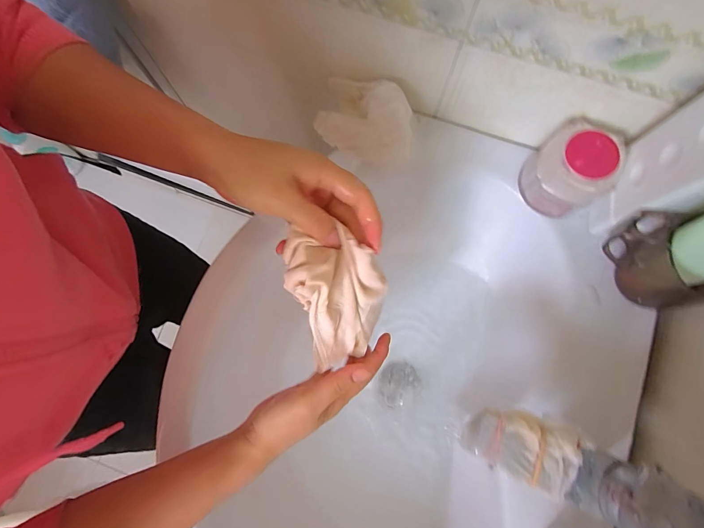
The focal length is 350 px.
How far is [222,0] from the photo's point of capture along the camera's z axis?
0.362 metres

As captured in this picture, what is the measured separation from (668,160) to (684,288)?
4.89 inches

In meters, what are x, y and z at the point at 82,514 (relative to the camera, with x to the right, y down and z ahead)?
(-0.200, 0.187, 0.258)

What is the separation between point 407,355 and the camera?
502 millimetres

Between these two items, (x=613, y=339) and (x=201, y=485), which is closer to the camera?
(x=201, y=485)

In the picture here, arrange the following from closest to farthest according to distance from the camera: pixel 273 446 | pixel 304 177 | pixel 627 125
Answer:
pixel 304 177 < pixel 273 446 < pixel 627 125

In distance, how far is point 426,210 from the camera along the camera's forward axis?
472 mm

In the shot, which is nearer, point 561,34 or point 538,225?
point 561,34

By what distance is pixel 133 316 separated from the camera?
0.331 m

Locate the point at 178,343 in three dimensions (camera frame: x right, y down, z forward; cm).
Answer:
(-19.6, 8.9, 39.1)

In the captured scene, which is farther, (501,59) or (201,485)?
(501,59)

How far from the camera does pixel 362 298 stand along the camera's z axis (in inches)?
10.63

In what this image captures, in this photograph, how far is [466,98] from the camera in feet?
1.204

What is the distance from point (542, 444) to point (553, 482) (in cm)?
2.7

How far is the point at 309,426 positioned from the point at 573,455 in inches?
7.86

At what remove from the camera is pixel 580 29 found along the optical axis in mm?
264

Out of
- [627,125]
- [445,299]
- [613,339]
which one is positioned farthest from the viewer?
[445,299]

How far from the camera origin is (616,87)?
0.978 feet

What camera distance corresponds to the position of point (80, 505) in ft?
0.874

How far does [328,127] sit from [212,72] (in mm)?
225

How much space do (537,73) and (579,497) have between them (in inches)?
13.75

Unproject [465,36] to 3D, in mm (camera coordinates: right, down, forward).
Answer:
(99, -199, 302)

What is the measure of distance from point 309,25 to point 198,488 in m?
0.433
